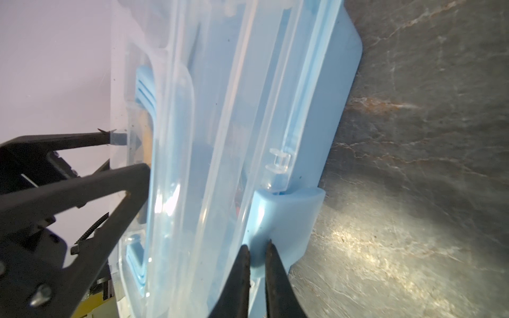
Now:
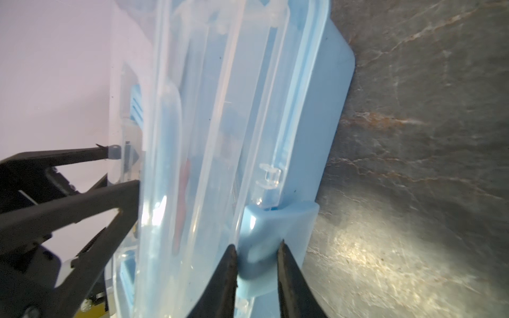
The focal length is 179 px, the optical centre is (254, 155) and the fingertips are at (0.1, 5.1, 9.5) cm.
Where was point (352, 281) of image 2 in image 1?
[346, 257]
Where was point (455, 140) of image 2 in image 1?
[446, 123]
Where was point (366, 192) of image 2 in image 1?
[362, 174]
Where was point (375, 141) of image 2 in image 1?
[371, 125]
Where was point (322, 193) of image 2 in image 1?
[321, 177]
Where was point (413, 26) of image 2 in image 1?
[411, 12]
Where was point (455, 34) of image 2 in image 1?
[450, 20]
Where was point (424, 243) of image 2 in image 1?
[414, 220]
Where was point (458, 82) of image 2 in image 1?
[451, 67]
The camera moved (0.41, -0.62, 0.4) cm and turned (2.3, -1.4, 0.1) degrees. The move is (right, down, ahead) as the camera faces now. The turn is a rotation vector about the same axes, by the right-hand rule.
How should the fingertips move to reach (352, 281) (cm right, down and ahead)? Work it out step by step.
Same point in image 1: (346, 257)
Lens distortion: small, but non-square pixels can throw off triangulation
Depth ≈ 13.5 cm
Right of the camera ≈ 7.4 cm
Down from the camera ≈ 8.9 cm
From the fingertips = (right, down, depth) − fingertips = (7.4, 8.9, 13.5) − (0.1, 5.1, 9.5) = (7.3, 3.8, 4.0) cm
Would closing now pinch that exact spot? no
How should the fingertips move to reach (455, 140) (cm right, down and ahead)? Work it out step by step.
Same point in image 1: (446, 123)
Lens distortion: small
With the camera's turn undone = (446, 123) rotated by (-2.3, 1.4, -0.1) degrees = (454, 129)
Parallax in y = 129 − 140 = -11 px
Pixels from centre = 129 − 155 = -26 px
Depth = (focal length × move down − pixels from centre × move ahead) ÷ parallax = (179 × (-0.62) − (-26) × 0.4) ÷ (-11) = (-110.98 − (-10.4)) ÷ (-11) = -100.58 ÷ (-11) = 9.1 cm
Right of the camera = (x − centre x) × depth ÷ focal length = (455 − 254) × 9.1 ÷ 179 = 10.2 cm
Down from the camera = (y − centre y) × depth ÷ focal length = (140 − 155) × 9.1 ÷ 179 = -0.8 cm
From the fingertips = (right, down, depth) − fingertips = (10.2, -0.8, 9.1) − (0.1, 5.1, 9.5) = (10.1, -5.9, -0.4) cm
Would closing now pinch that exact spot? no
